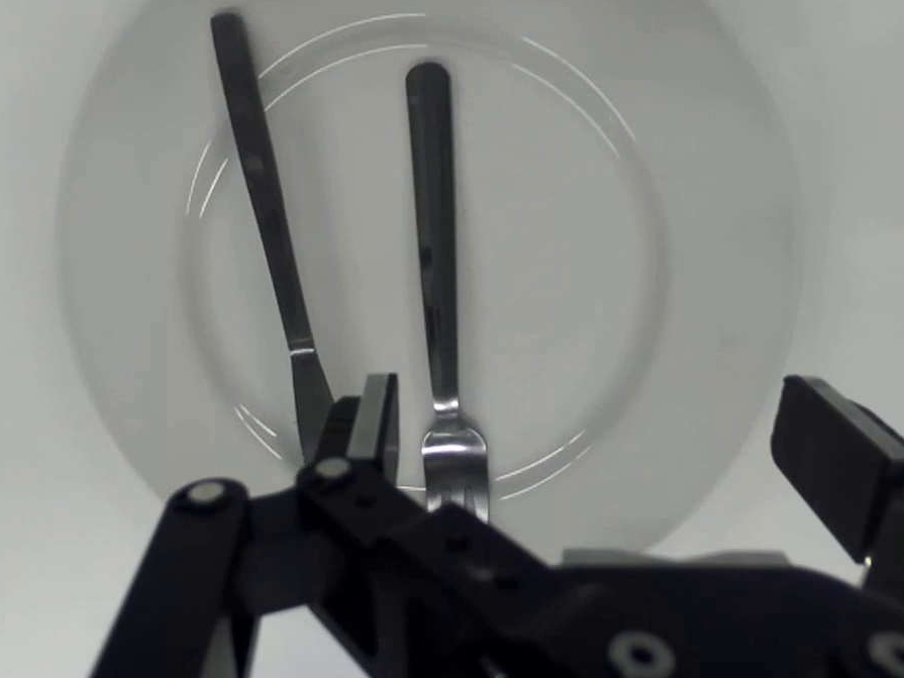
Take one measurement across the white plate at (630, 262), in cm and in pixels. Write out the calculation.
True size ~ 25.1 cm
Edges: (60, 252), (795, 255)
Size in the image = sqrt((795 - 60)**2 + (255 - 252)**2) = 735 px
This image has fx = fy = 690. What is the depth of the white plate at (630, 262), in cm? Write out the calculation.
Depth = focal length * true size / size in the image = 690 * 25.1 / 735 = 23.6 cm
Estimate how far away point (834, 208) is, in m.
0.246
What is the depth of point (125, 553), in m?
0.294
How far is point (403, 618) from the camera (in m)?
0.093
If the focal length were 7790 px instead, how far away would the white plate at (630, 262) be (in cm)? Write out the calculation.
Depth = focal length * true size / size in the image = 7790 * 25.1 / 735 = 266.0 cm
